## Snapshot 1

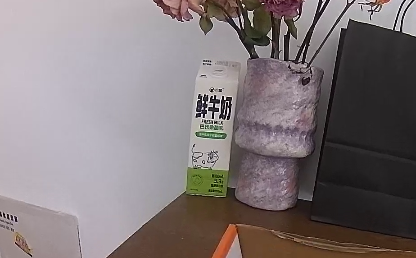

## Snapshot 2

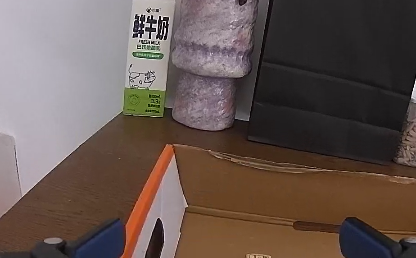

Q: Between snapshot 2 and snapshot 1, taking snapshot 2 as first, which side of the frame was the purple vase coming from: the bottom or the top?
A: the top
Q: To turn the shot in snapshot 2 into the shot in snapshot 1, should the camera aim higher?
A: yes
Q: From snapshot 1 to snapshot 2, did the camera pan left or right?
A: right
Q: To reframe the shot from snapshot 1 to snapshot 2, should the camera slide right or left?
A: right
